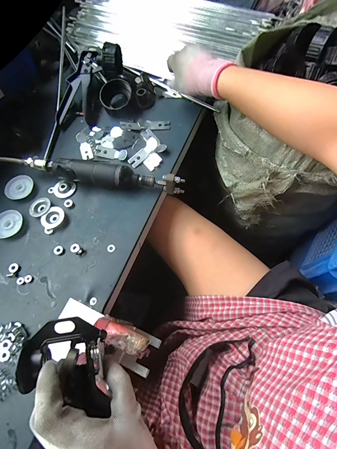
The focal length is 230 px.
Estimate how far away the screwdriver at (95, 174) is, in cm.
39.9
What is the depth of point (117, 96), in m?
0.455
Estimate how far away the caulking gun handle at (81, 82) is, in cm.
47.9
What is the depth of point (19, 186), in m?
0.417
